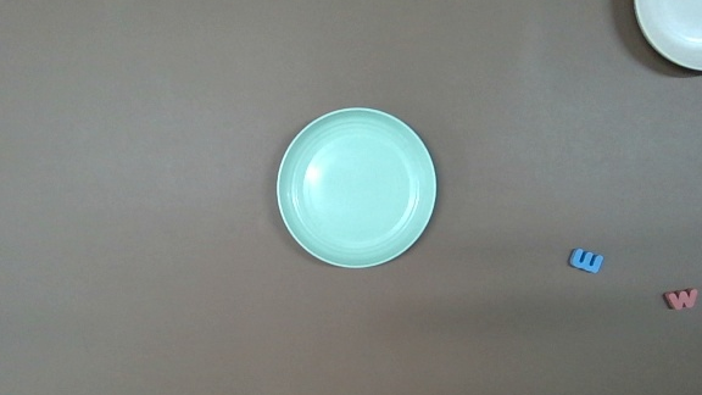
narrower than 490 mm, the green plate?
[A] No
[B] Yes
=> B
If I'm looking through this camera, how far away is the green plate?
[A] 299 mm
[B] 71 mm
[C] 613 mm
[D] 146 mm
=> C
